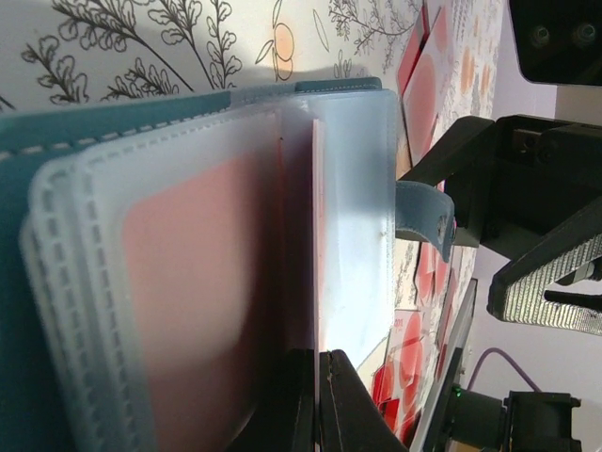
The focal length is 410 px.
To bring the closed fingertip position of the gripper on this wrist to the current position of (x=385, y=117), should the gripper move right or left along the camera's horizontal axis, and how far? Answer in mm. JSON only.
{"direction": "right", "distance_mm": 25}

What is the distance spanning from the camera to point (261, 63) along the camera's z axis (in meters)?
0.096

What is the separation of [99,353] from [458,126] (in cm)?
18.2

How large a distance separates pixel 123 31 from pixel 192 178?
26mm

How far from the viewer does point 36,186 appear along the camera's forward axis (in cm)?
5.5

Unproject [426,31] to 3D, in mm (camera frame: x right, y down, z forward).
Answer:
(68, -105, 218)

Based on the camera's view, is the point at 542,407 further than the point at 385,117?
Yes

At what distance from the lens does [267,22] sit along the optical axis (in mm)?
96

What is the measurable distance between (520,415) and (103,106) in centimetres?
53.0

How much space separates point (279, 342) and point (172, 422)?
3.6cm

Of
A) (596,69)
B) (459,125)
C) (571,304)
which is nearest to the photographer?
(571,304)

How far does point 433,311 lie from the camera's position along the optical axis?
1.219 feet

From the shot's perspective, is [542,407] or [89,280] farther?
[542,407]

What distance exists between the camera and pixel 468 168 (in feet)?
0.627

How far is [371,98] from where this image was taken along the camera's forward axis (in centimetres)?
13.1

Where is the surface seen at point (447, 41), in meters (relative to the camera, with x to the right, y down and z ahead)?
(0.092, -0.116, 0.253)

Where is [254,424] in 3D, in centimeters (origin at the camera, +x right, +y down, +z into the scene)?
(-0.7, 2.9, 6.1)

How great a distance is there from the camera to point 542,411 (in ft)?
1.439

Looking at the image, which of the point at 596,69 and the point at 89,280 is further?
the point at 596,69

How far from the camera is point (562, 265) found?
11.7 centimetres

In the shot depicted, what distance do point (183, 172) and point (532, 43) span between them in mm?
163

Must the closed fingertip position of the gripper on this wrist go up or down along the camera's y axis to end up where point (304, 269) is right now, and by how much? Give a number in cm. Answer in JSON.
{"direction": "up", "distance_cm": 2.2}

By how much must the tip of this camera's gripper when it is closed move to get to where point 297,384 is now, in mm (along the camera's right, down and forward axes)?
(-5, -5, -21)

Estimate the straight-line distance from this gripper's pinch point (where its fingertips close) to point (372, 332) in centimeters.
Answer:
6.8

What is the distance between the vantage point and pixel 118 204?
6.5cm

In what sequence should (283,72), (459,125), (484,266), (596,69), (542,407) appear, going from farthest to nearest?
(484,266), (542,407), (459,125), (596,69), (283,72)
